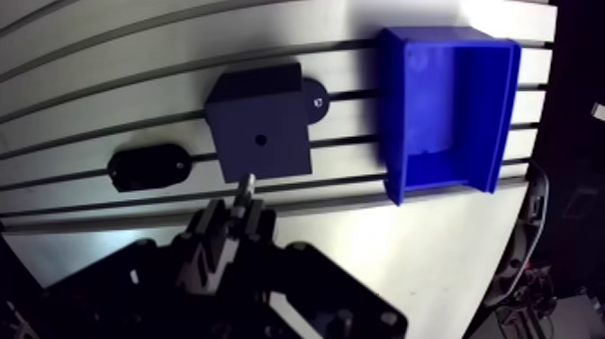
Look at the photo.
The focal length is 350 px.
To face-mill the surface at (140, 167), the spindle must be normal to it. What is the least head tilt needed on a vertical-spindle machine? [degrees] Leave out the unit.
33
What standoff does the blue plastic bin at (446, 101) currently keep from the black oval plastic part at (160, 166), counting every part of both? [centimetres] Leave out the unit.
19.5
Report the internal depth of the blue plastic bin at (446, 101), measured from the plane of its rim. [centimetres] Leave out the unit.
7.0
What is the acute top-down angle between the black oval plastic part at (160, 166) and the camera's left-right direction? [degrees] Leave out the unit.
3
